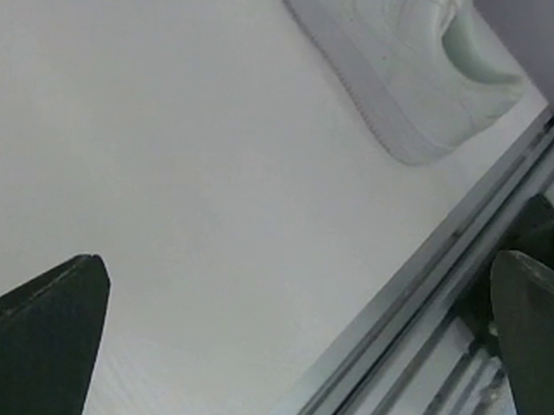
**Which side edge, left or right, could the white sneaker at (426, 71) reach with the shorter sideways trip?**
Right.

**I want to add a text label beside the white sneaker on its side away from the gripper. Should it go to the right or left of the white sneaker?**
Right.

